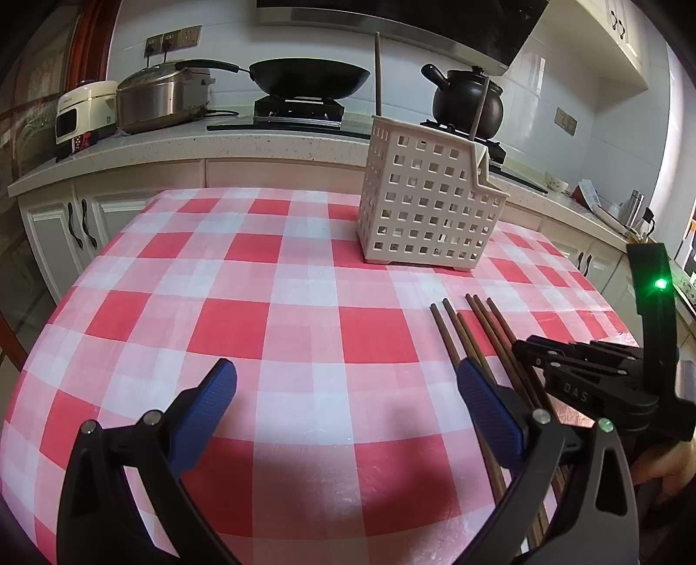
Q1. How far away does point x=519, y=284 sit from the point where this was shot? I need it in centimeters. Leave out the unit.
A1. 30.9

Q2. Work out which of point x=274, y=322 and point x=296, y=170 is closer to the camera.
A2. point x=274, y=322

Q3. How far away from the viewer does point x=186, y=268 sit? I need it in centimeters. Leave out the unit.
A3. 23.0

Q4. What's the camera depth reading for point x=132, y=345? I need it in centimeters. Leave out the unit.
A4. 15.1

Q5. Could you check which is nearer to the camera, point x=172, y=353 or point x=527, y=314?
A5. point x=172, y=353

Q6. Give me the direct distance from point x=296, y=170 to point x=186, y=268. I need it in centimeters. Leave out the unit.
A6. 26.0

